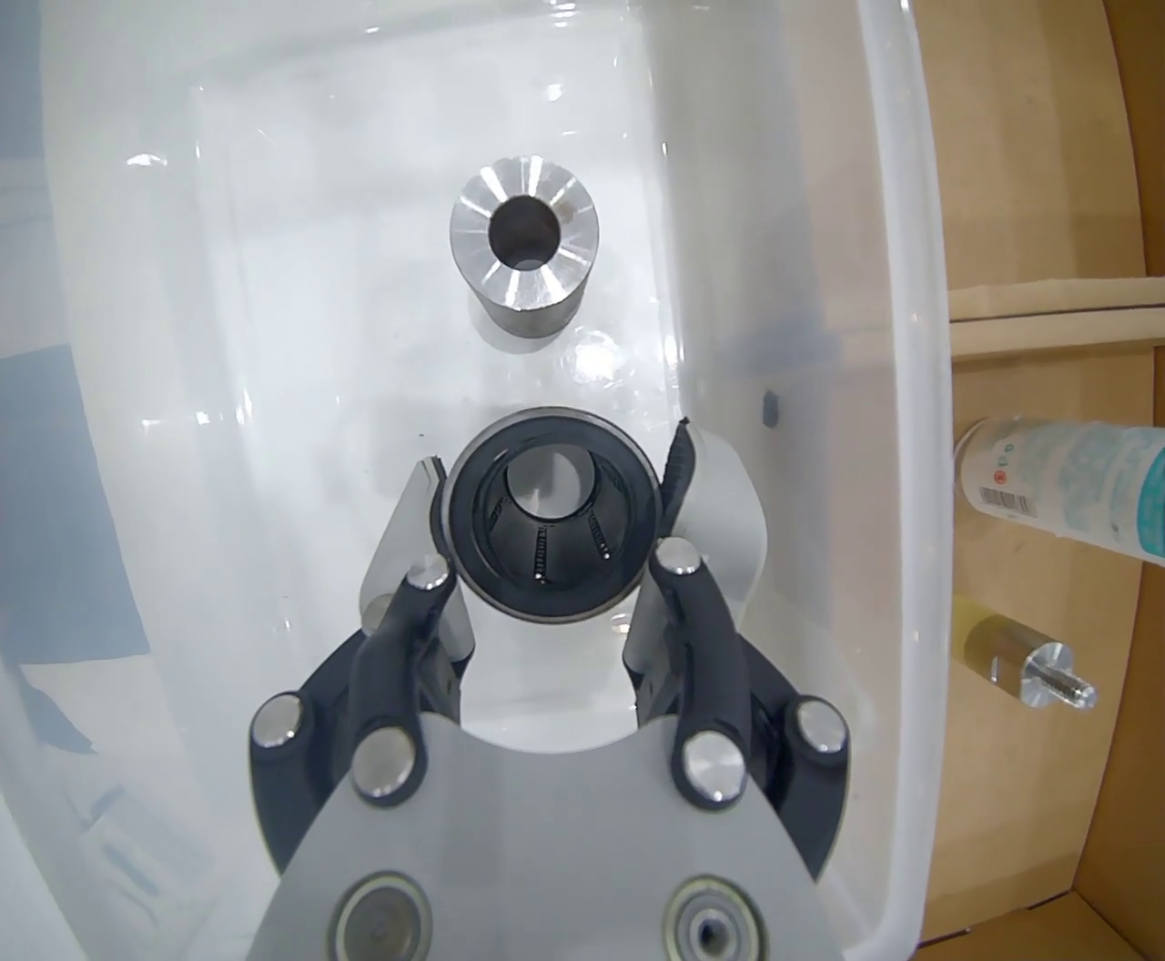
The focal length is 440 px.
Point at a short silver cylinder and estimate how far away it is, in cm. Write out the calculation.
Location: (523, 225)
Opposite edges: (450, 219), (591, 267)
Size in the image = √((591 - 450)² + (267 - 219)²) = 149 px
True size ≈ 3.8 cm
Distance = focal length × true size / size in the image = 440 × 3.8 / 149 = 11.2 cm
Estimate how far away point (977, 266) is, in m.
0.16
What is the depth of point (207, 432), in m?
0.16
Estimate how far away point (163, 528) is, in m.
0.17
